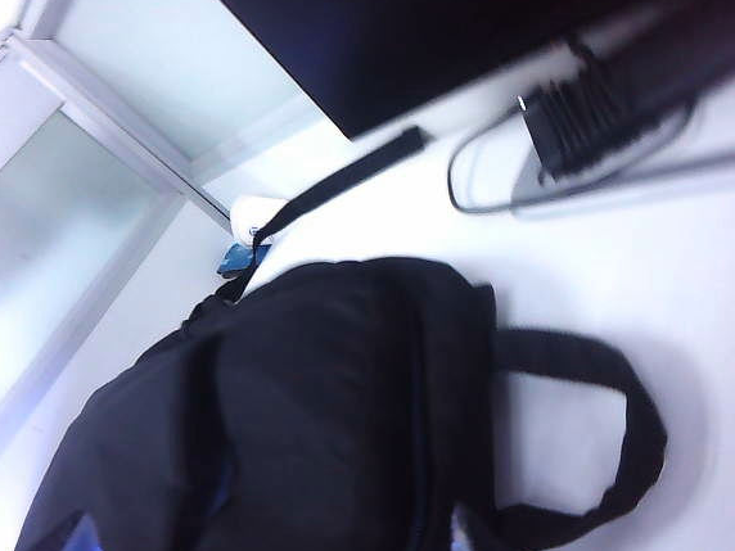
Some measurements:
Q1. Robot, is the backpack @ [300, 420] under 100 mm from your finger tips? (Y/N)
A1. N

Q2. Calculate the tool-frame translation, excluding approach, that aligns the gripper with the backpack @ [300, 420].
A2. 12 mm to the left and 146 mm down

